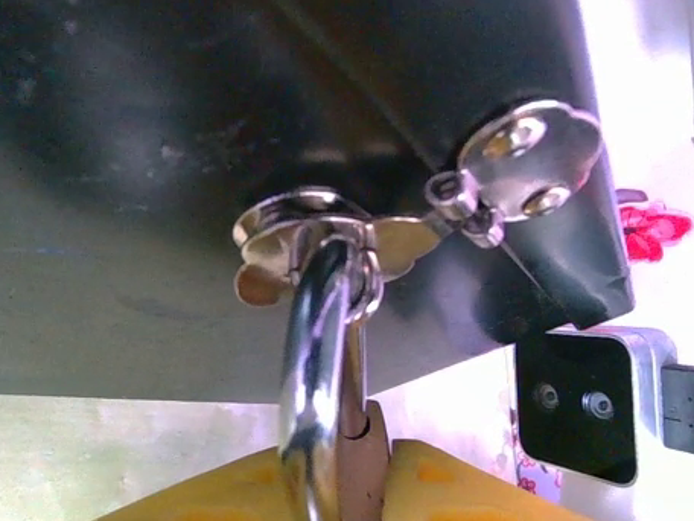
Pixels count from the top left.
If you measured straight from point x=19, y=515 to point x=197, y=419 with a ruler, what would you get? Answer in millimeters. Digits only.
62

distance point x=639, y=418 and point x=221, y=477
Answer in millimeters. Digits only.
129

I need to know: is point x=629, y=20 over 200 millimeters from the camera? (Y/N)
Y

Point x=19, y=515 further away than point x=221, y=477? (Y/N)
Y

